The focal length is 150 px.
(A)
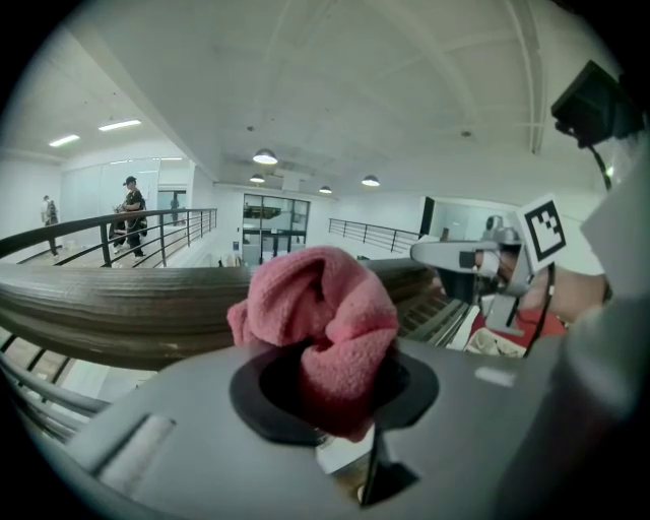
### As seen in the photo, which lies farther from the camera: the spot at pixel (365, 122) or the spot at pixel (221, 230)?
The spot at pixel (221, 230).

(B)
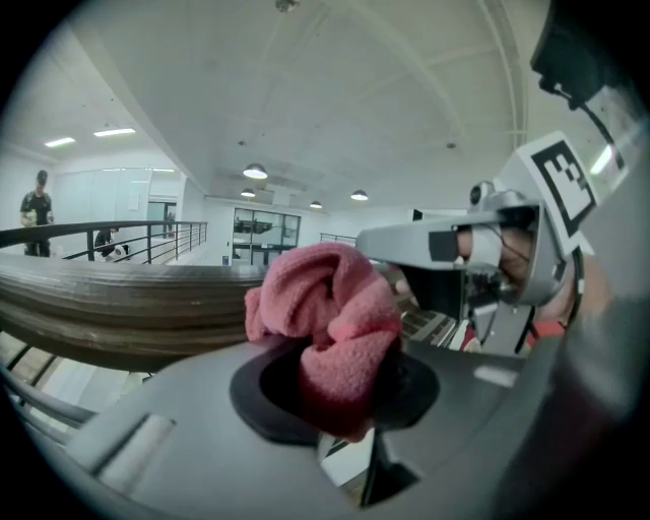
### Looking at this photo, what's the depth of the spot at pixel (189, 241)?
Around 11.7 feet.

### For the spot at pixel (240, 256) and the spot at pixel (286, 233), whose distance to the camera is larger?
The spot at pixel (286, 233).

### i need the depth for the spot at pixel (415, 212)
Around 14.9 feet.

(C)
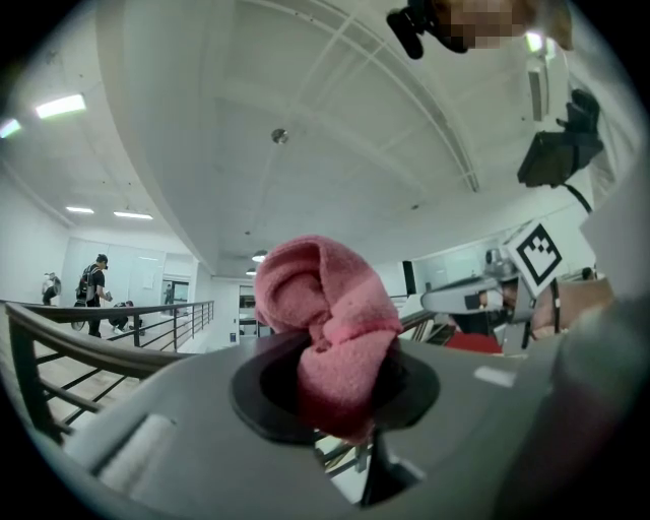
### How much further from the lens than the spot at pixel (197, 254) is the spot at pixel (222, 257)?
Around 11.6 feet.

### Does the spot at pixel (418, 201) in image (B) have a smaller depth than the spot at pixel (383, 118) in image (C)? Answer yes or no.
No.

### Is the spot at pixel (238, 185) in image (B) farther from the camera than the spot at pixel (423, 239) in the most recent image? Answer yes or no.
Yes.

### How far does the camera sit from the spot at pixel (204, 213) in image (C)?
Around 9.0 feet.

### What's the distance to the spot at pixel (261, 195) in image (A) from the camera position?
Around 22.4 feet.

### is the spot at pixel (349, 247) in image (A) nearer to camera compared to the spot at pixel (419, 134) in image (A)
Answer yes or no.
No.

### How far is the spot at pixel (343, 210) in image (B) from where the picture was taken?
Around 23.5 feet.

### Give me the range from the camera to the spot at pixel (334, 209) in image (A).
Around 27.2 feet.

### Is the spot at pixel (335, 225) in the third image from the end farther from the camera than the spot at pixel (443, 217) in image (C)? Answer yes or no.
Yes.

